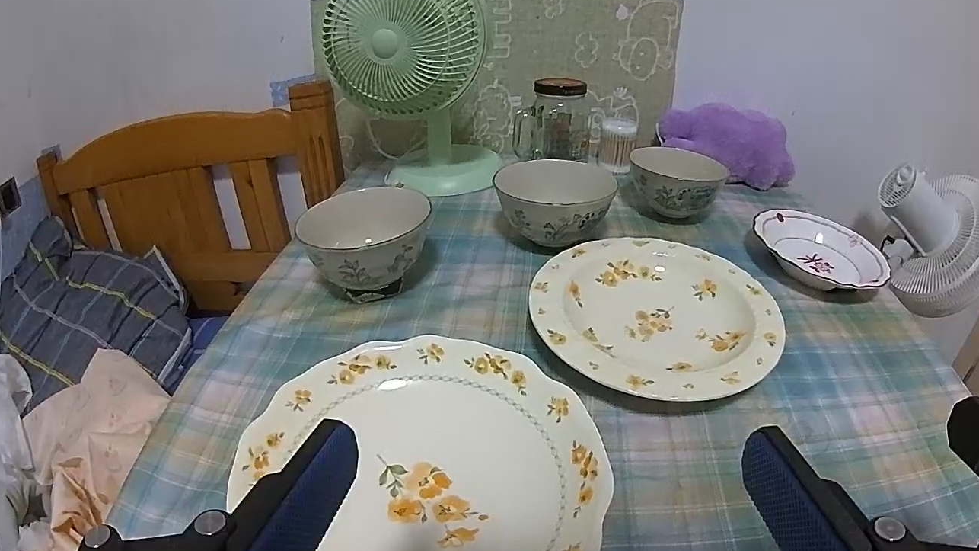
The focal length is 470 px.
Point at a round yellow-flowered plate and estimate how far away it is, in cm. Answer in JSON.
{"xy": [470, 518], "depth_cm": 23.2}
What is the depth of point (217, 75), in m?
0.632
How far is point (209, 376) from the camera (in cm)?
30.6
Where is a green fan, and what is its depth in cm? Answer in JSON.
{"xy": [402, 20], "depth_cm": 43.2}
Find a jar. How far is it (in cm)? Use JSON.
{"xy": [550, 129], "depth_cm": 59.9}
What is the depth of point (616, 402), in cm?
31.8
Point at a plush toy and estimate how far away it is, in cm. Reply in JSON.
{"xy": [744, 140], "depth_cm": 64.6}
